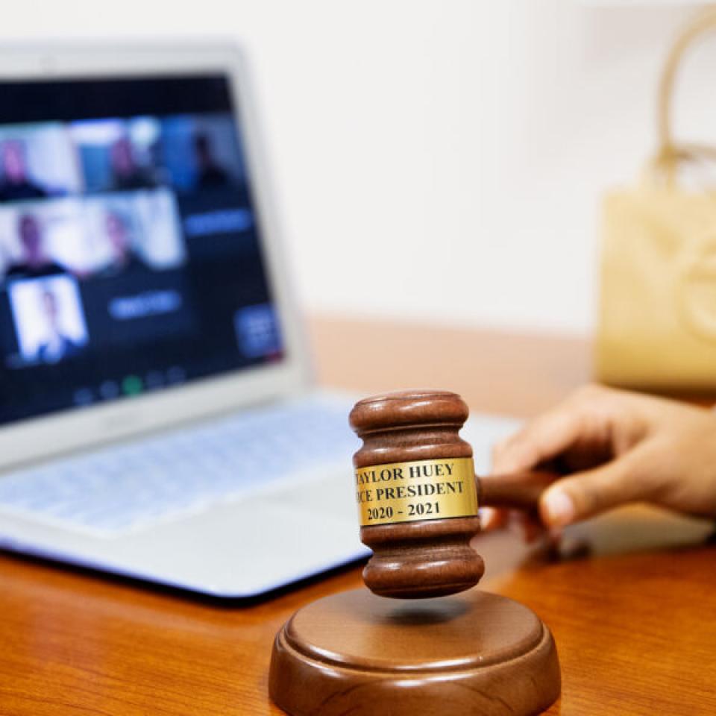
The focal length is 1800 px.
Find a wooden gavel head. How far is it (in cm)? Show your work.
Position in the image: (415, 494)
Edges: (406, 391), (426, 597)
Span in pixels = sqrt((426 - 406)**2 + (597 - 391)**2) = 207 px
Actual span ~ 7.9 cm
Depth = focal length * actual span / span in pixels = 1800 * 7.9 / 207 = 68.7 cm
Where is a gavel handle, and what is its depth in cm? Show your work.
Position in the image: (513, 489)
Edges: (477, 494), (557, 476)
Span in pixels = sqrt((557 - 477)**2 + (494 - 476)**2) = 82 px
Actual span ~ 3.8 cm
Depth = focal length * actual span / span in pixels = 1800 * 3.8 / 82 = 83.4 cm
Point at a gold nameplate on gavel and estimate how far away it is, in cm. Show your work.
Position in the image: (415, 491)
Edges: (356, 497), (473, 485)
Span in pixels = sqrt((473 - 356)**2 + (497 - 485)**2) = 118 px
Actual span ~ 4.5 cm
Depth = focal length * actual span / span in pixels = 1800 * 4.5 / 118 = 68.6 cm
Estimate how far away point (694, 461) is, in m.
0.879
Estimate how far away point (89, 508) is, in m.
0.909
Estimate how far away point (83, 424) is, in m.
1.074
